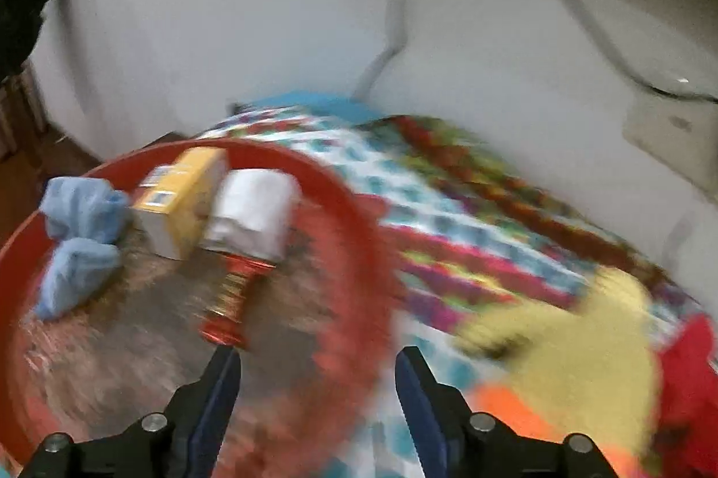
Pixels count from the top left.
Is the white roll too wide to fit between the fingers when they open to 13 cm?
no
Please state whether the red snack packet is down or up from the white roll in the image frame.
down
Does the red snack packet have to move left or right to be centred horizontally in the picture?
right
